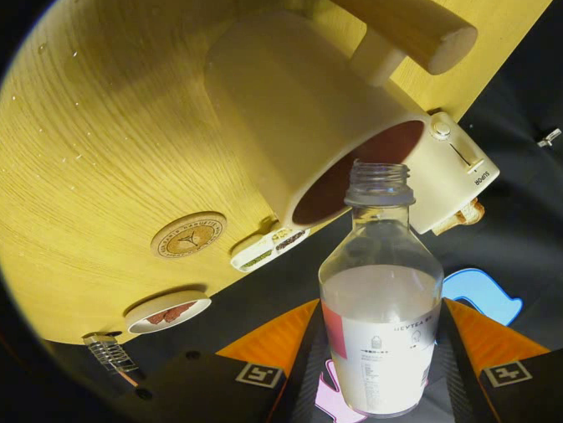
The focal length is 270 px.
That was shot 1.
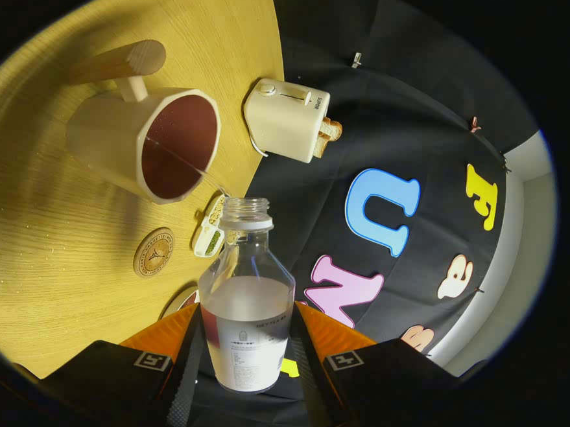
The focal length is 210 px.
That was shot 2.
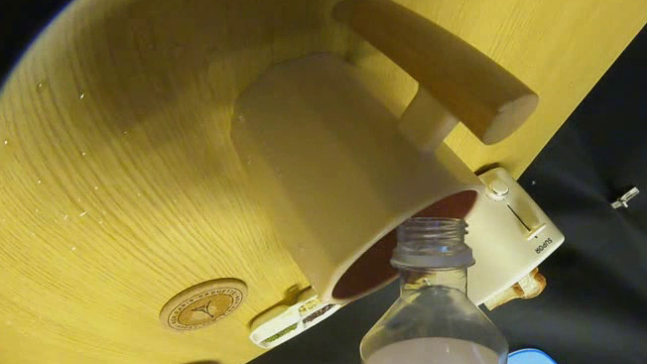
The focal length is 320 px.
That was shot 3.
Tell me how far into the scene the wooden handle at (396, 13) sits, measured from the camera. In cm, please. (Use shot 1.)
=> 5.4 cm
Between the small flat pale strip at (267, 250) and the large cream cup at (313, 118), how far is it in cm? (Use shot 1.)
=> 37.1 cm
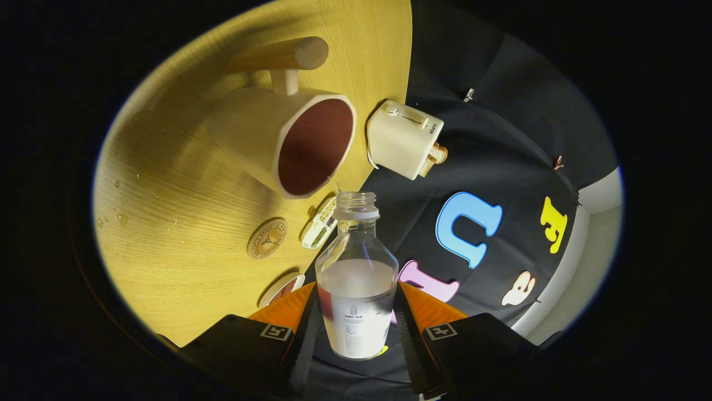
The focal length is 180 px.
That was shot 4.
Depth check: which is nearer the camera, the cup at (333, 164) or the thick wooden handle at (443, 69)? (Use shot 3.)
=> the thick wooden handle
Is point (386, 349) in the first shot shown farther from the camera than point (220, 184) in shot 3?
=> no
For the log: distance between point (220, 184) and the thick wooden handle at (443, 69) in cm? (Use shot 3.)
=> 16.0 cm
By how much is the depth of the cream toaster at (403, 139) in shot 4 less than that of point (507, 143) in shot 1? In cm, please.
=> 32.6 cm
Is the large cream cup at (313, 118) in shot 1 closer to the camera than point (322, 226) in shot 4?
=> yes
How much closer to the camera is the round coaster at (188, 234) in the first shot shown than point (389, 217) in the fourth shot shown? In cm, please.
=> 43.1 cm
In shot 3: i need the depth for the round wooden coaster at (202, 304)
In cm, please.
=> 26.0 cm
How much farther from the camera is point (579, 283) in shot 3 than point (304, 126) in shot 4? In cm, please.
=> 50.9 cm
